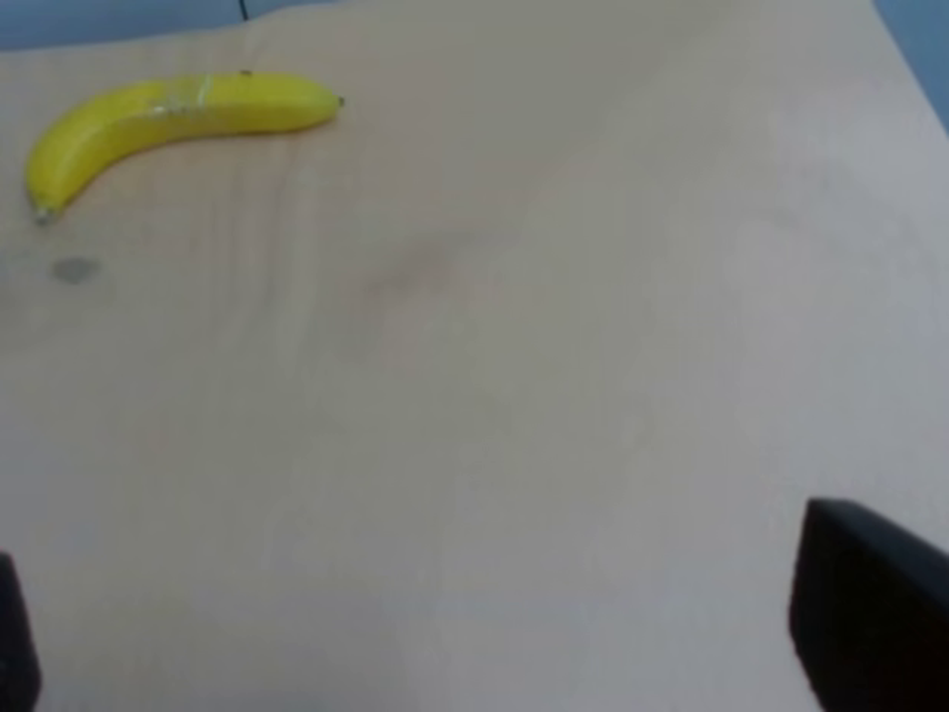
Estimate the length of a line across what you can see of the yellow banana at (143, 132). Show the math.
True span: about 16.6 cm
Edge pixels: (27, 174), (301, 77)
Span in pixels = sqrt((301 - 27)^2 + (174 - 77)^2) = 291 px
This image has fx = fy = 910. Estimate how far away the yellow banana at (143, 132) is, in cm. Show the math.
Depth = focal length * true span / span in pixels = 910 * 16.6 / 291 = 51.9 cm
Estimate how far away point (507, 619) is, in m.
0.381
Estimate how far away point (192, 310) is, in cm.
48.3
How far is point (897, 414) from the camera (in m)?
0.431
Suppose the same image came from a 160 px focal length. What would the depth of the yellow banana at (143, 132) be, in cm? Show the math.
Depth = focal length * true span / span in pixels = 160 * 16.6 / 291 = 9.1 cm
